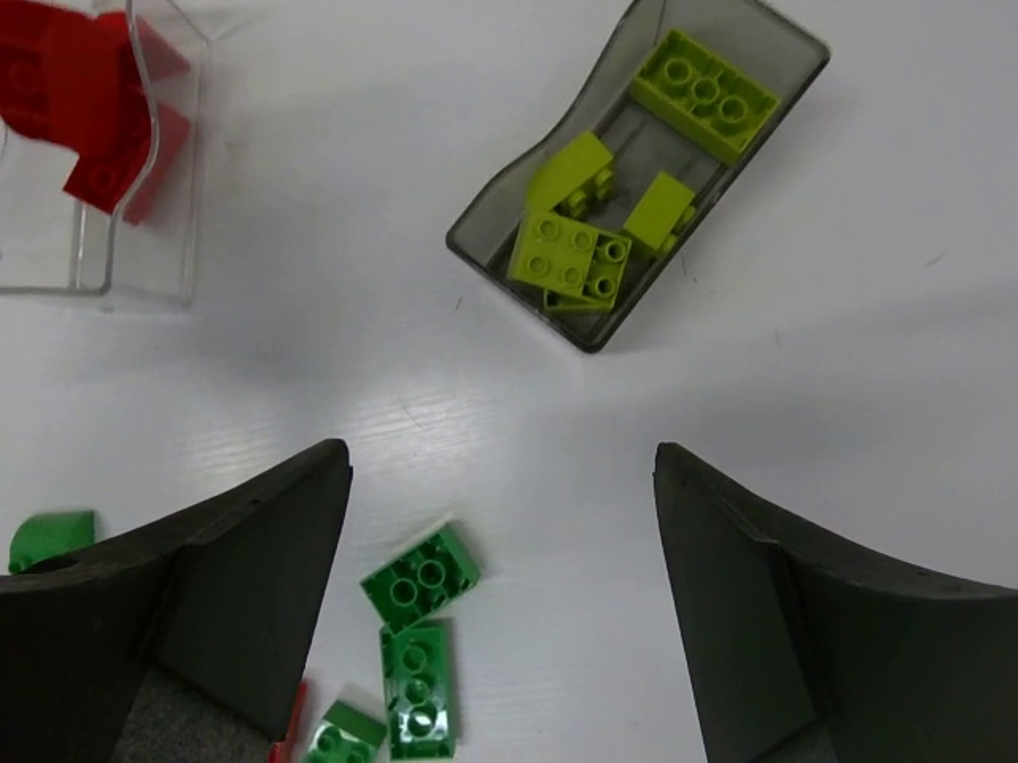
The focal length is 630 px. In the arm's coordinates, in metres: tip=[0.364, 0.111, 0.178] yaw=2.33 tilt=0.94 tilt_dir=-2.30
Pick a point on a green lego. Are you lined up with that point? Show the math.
Green lego: pixel (687, 86)
Where the gripper would land if lowered vertically: (551, 437)
Offset right in the image ~ 0.067 m
Offset up in the image ~ 0.169 m
Image right, in the arm's axes = (cos(yaw), sin(yaw)) = (cos(2.33), sin(2.33)) = (-0.688, 0.725)
Image up, in the arm's axes = (-sin(yaw), cos(yaw)) = (-0.725, -0.688)
Move = offset right * image right + offset up * image up = 0.067 * (-0.688, 0.725) + 0.169 * (-0.725, -0.688) = (-0.169, -0.068) m
New position = tip + move = (0.364, 0.111) + (-0.169, -0.068) = (0.195, 0.043) m
Length of the move = sqrt((-0.169)**2 + (-0.068)**2) = 0.182 m
Lined up (within 0.02 m)? 0.182 >= 0.02, so no
